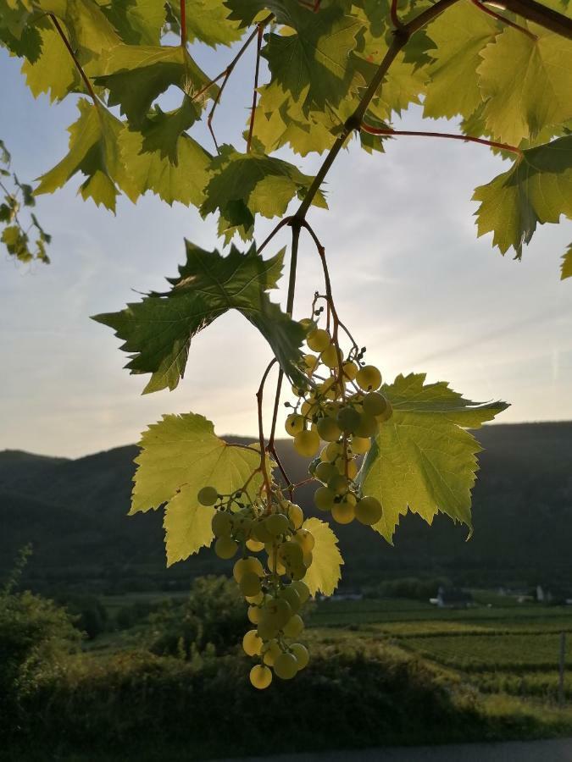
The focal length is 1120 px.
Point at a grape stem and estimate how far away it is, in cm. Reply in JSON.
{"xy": [442, 135], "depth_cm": 68.0}
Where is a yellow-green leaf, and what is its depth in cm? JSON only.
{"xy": [425, 453], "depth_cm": 70.7}
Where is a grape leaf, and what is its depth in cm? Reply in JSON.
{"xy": [200, 307], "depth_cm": 57.9}
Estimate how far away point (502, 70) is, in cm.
73.6
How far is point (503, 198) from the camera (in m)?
0.786
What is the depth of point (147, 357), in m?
0.583
